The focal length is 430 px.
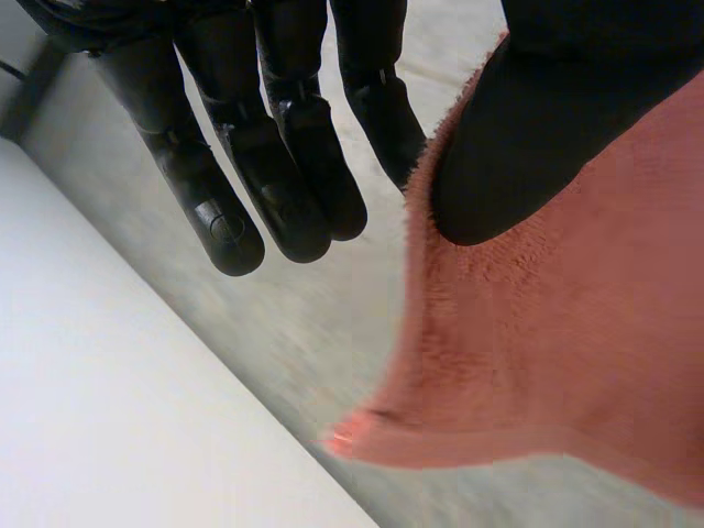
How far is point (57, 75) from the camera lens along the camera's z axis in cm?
114.8

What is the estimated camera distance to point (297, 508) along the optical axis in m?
0.485

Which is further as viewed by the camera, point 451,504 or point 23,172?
point 23,172

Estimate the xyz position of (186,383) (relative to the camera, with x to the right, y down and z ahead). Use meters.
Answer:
(-0.229, 0.159, 0.591)

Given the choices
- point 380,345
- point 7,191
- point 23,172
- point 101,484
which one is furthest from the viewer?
point 23,172

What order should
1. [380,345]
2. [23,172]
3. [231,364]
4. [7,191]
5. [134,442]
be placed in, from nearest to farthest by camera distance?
[134,442]
[380,345]
[231,364]
[7,191]
[23,172]

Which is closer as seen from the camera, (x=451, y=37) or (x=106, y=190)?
(x=451, y=37)

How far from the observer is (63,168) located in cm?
104.2

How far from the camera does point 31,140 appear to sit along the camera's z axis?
114.0 centimetres

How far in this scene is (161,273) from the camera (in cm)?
81.6

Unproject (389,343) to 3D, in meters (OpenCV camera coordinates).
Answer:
(0.050, 0.103, 0.588)

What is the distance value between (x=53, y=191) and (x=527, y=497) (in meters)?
1.094

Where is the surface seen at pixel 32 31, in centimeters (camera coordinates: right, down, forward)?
(-79.9, -59.0, 106.9)

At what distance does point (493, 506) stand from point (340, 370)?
0.252 metres

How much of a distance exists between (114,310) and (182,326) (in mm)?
114

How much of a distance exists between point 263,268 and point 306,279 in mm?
89

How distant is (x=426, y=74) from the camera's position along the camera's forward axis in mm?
655

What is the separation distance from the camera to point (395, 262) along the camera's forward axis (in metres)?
0.612

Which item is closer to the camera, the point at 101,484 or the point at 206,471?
the point at 101,484

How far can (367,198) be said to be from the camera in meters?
0.655

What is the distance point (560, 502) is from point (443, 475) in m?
0.128

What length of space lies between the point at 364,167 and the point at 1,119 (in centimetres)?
105.0

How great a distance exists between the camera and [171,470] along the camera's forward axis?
0.436m
